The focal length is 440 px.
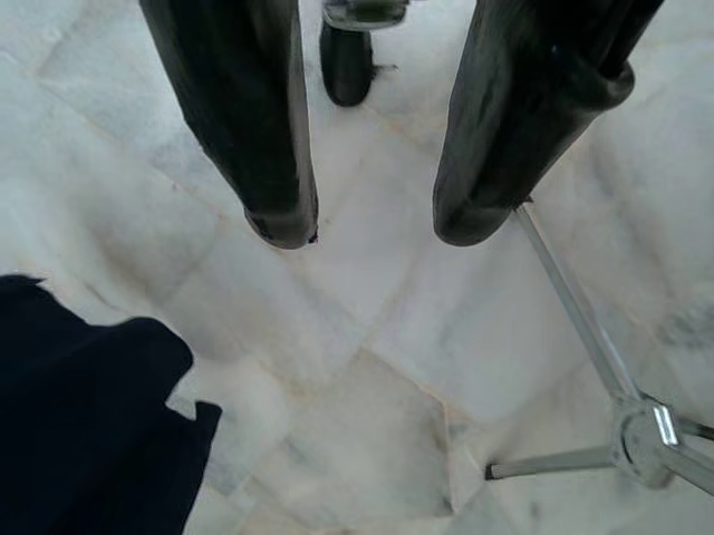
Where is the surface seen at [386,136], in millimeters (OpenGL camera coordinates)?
(40, 196, -642)

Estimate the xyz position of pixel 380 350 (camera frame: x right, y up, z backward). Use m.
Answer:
(0.035, -0.122, -0.704)

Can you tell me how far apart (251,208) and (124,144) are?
641mm

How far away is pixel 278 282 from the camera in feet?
2.217

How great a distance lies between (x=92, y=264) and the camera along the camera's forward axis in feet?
2.148

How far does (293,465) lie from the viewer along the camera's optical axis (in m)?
0.725

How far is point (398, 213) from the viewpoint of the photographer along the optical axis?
2.182ft

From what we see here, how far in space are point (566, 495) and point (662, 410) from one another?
497 mm

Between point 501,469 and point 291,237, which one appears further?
point 501,469

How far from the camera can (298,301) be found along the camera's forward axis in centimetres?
68.2

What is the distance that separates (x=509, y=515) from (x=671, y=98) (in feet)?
2.367

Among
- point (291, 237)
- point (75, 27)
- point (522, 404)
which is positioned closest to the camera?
point (291, 237)

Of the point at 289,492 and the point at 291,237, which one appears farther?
the point at 289,492

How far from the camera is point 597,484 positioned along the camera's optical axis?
0.783 m

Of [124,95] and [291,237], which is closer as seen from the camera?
[291,237]

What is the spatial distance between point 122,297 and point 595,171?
0.736m

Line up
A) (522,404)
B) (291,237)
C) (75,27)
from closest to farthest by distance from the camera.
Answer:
(291,237) < (75,27) < (522,404)

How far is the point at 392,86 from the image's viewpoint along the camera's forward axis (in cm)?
62.3

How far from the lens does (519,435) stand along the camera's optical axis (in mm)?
747

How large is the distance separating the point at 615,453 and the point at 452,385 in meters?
0.303

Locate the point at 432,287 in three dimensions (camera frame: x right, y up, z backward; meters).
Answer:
(0.113, -0.022, -0.691)

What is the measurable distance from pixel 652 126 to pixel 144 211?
762mm

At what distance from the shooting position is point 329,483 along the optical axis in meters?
0.735
